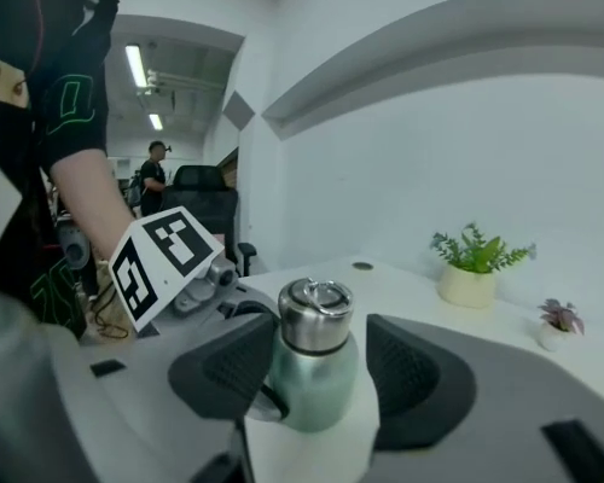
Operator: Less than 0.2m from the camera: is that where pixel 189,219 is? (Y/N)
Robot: Y
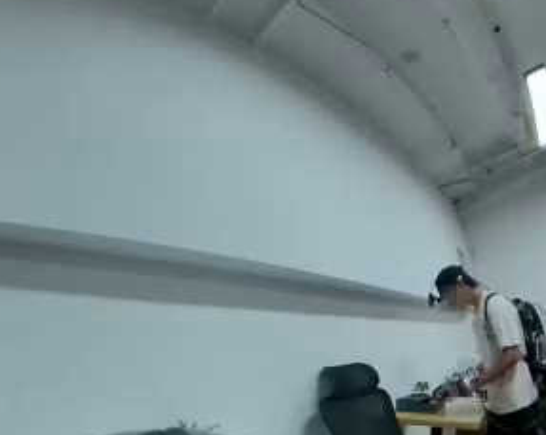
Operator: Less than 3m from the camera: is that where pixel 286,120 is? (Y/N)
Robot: Y
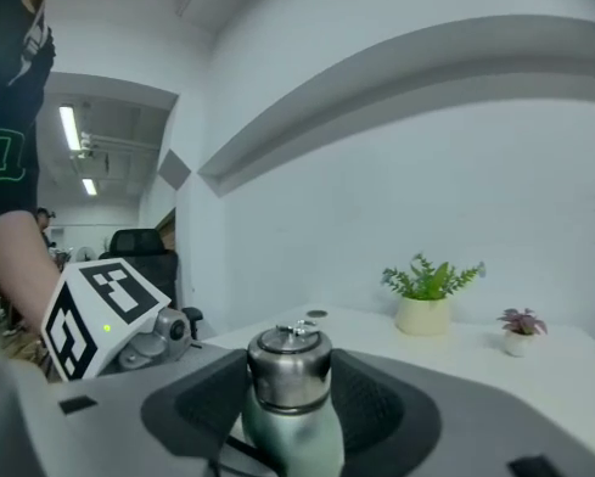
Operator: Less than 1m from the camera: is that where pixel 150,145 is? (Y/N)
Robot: N
